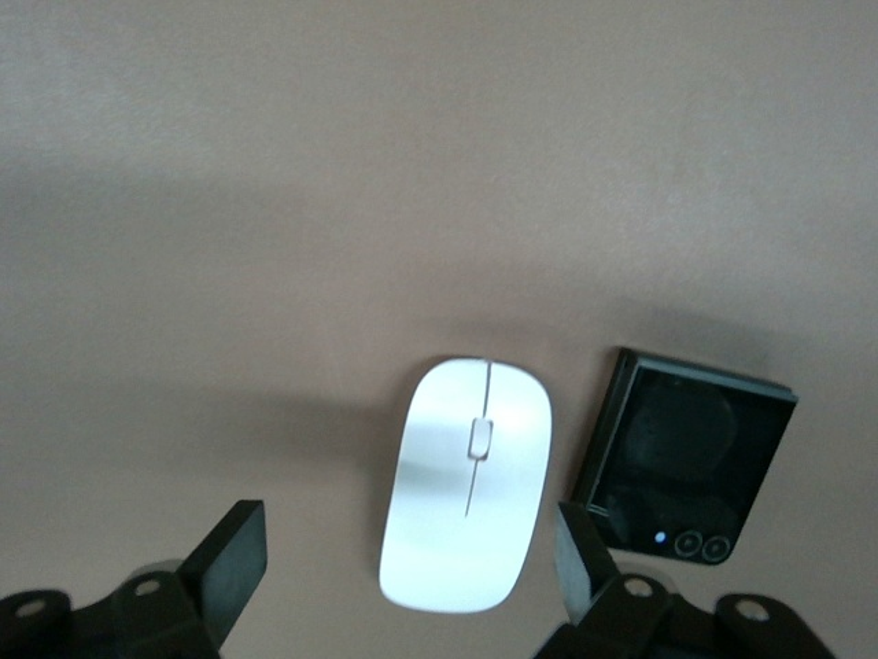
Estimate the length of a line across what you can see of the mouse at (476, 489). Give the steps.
True size ≈ 5.6 cm
Edge pixels: (395, 473), (539, 502)
Size in pixels = sqrt((539 - 395)^2 + (502 - 473)^2) = 147 px
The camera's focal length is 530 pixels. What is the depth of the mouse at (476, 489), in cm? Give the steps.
Distance = focal length * true size / size in pixels = 530 * 5.6 / 147 = 20.2 cm
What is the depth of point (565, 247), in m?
0.20
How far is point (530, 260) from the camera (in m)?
0.20
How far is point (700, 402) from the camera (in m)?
0.20
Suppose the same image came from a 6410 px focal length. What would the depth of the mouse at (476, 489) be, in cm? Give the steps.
Distance = focal length * true size / size in pixels = 6410 * 5.6 / 147 = 244.2 cm
